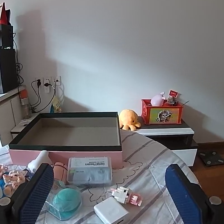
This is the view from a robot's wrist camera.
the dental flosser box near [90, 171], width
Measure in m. Approx. 0.061 m
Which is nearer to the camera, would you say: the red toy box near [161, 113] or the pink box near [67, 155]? The pink box
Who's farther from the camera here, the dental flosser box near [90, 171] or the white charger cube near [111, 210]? The dental flosser box
